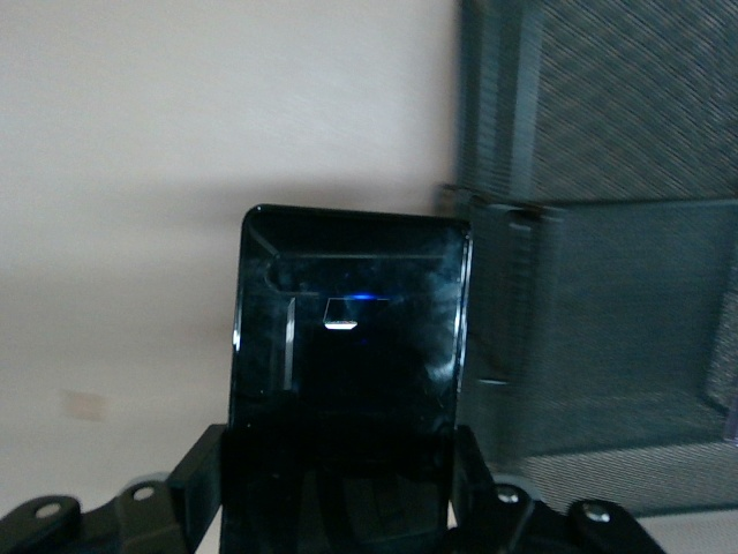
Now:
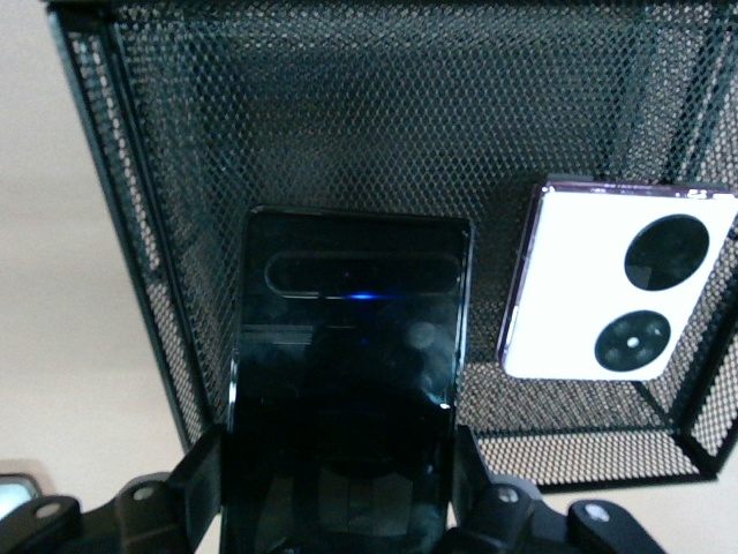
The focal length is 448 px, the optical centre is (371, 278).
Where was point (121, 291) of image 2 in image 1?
hidden
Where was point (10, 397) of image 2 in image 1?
hidden
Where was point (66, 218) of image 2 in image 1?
hidden
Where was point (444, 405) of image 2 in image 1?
moved
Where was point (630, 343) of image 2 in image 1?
out of view
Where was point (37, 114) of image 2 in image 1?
hidden
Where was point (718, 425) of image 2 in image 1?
out of view
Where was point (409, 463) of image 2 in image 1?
moved
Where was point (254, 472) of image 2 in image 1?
moved
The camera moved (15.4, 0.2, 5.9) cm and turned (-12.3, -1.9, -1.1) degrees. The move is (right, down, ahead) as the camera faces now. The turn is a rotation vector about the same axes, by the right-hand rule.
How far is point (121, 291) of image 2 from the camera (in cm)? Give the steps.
In image 1: hidden, so can't triangulate
Depth ≈ 31.6 cm
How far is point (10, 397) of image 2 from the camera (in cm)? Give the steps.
In image 1: hidden, so can't triangulate
Depth ≈ 35.1 cm
